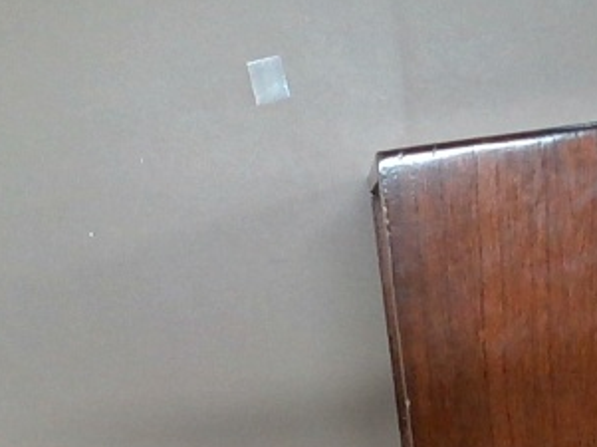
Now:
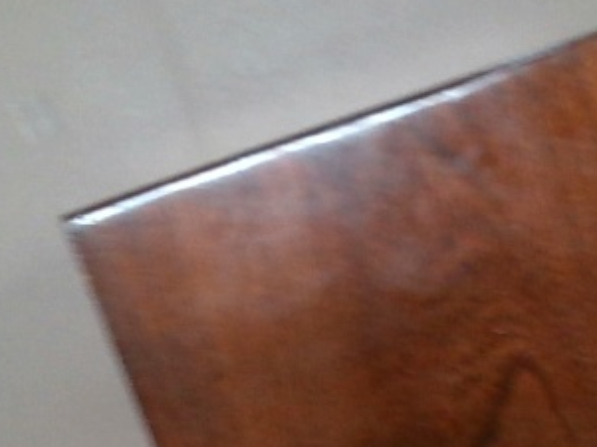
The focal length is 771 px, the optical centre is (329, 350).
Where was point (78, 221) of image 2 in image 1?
[396, 160]
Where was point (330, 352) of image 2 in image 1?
[586, 322]
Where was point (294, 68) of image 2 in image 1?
[513, 82]
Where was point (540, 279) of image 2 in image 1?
out of view
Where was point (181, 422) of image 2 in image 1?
[436, 360]
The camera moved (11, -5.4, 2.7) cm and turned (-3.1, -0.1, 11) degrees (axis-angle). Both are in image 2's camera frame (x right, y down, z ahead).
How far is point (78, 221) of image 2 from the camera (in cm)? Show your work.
Same point in image 1: (396, 160)
Lens distortion: small
Corrected for the turn = (396, 160) rotated by (3.1, 0.1, -11) degrees = (356, 106)
Disparity in x = 356 - 78 = 278 px
Pixels from centre = 356 - 329 = 27 px
Depth = (focal length * move right - pixels from centre * move ahead) / disparity = (771 * 11 - 27 * 2.7) / 278 = (8481 - 72.9) / 278 = 8408.1 / 278 = 30.2 cm
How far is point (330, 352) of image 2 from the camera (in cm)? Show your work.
Same point in image 1: (586, 322)
Lens distortion: small
Corrected for the turn = (586, 322) rotated by (3.1, 0.1, -11) degrees = (575, 231)
Disparity in x = 575 - 330 = 245 px
Pixels from centre = 575 - 329 = 246 px
Depth = (focal length * move right - pixels from centre * move ahead) / disparity = (771 * 11 - 246 * 2.7) / 245 = (8481 - 664.2) / 245 = 7816.8 / 245 = 31.9 cm
